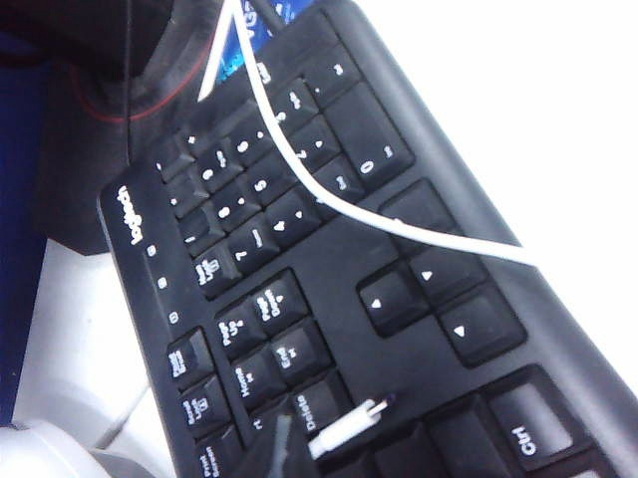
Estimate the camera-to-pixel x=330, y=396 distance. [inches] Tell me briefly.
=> Estimated at 5.8 inches.
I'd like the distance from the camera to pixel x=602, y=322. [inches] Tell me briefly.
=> 5.7 inches, roughly.
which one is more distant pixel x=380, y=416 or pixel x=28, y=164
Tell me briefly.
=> pixel x=28, y=164
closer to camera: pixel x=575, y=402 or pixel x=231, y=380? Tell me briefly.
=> It looks like pixel x=575, y=402 is nearer.
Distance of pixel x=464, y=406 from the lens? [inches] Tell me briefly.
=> About 5.1 inches from the camera.
